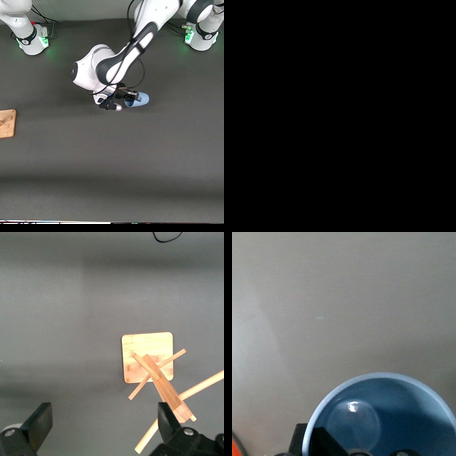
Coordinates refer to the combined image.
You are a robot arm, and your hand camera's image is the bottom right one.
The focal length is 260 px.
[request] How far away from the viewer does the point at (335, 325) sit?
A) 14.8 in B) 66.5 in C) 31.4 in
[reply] A
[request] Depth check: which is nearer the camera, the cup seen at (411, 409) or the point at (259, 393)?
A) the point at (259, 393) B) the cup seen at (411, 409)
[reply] B
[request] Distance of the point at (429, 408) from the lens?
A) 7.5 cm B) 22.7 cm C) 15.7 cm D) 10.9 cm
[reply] C
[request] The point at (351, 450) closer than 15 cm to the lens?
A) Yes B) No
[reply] B
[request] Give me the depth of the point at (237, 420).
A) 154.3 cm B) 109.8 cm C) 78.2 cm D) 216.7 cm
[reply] C
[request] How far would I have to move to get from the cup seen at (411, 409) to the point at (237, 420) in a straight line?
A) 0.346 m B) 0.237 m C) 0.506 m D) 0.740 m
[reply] D
